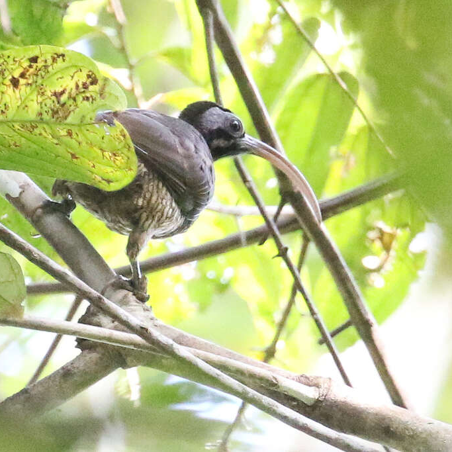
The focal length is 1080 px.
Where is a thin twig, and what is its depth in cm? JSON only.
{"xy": [249, 234], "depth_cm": 85.0}
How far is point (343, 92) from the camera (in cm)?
77.7
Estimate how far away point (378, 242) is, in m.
0.85
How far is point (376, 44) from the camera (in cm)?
36.5
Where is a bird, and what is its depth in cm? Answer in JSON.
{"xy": [171, 176], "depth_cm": 77.7}
